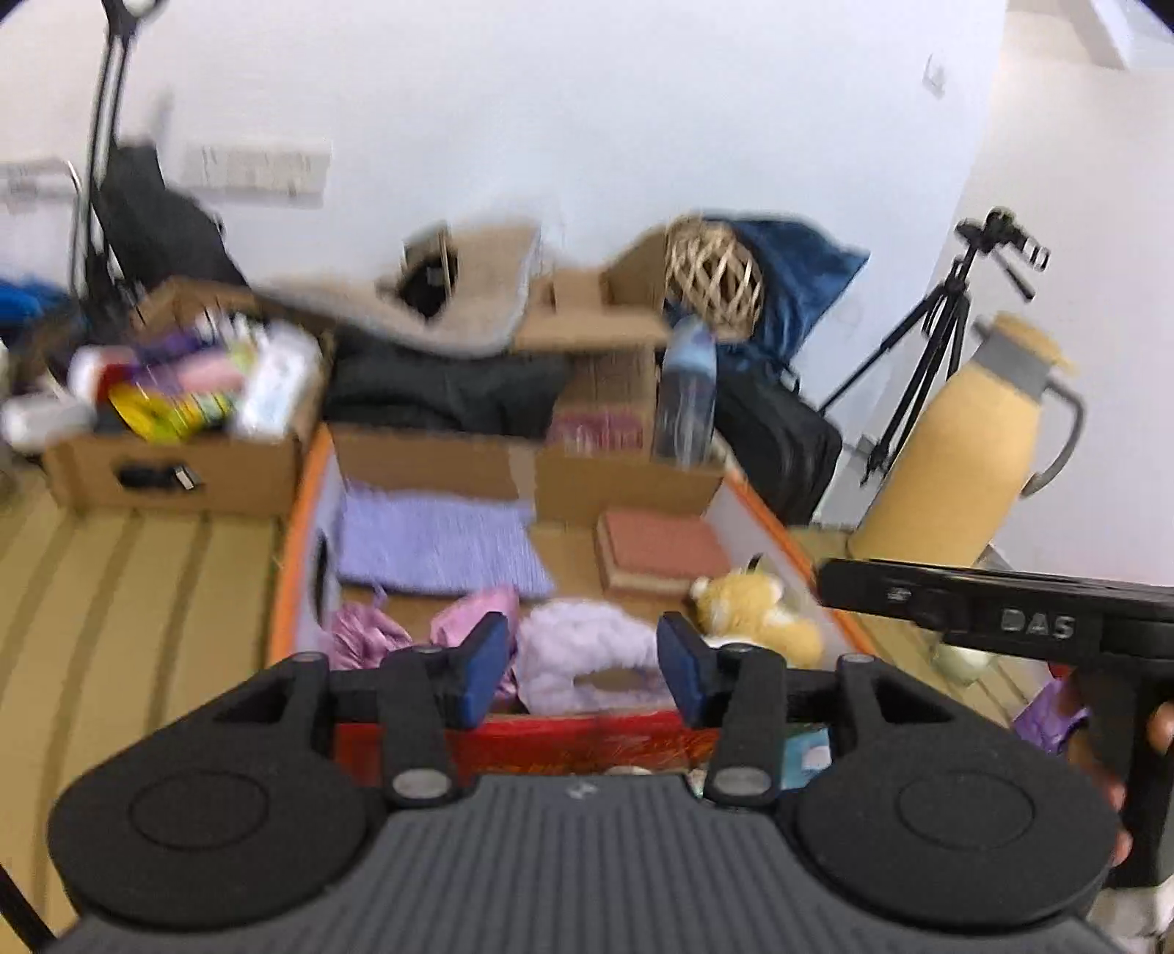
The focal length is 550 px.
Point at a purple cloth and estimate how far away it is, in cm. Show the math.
Pixel: (434, 544)
Edges: (340, 534), (536, 554)
Size in the image = √((536 - 340)² + (554 - 534)²) = 197 px
True size ≈ 12.7 cm
Depth = focal length · true size / size in the image = 550 · 12.7 / 197 = 35.5 cm
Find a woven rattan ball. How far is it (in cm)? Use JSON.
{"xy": [715, 276], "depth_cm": 82.4}
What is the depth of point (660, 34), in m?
0.692
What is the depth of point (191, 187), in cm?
60.9
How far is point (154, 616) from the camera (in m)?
0.246
